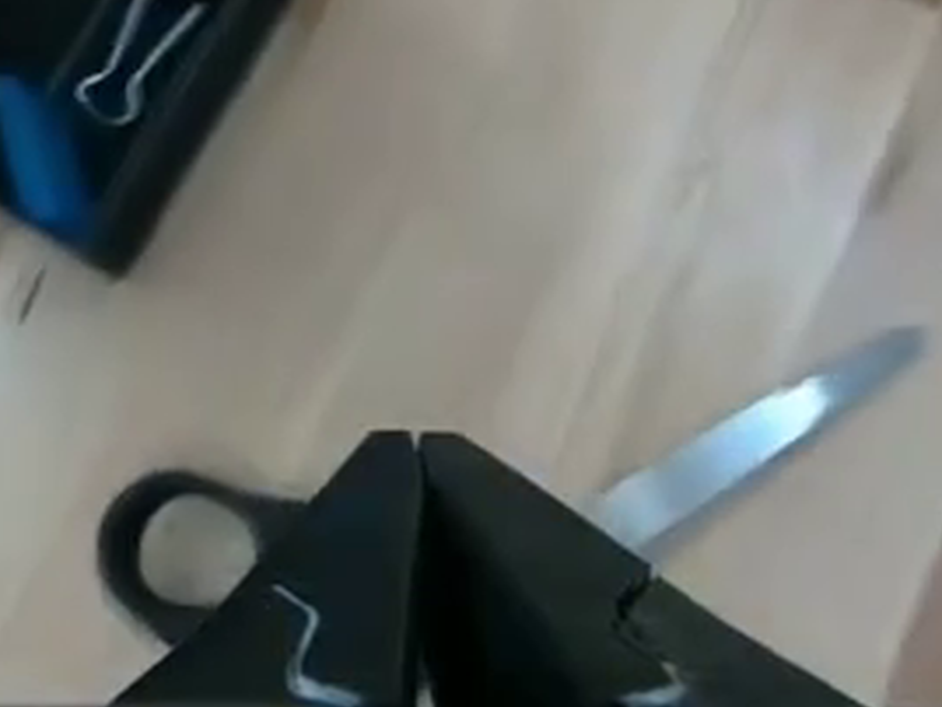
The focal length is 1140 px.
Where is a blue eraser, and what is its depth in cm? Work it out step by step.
Position in the image: (33, 124)
Edges: (22, 82), (60, 232)
Size in pixels = √((60 − 22)² + (232 − 82)²) = 155 px
True size ≈ 4.0 cm
Depth = focal length × true size ÷ size in pixels = 1140 × 4.0 ÷ 155 = 29.4 cm
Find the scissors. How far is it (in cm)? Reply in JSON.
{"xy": [656, 505], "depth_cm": 25.6}
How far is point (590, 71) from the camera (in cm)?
27.5
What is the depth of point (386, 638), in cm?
6.6
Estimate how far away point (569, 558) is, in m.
0.08
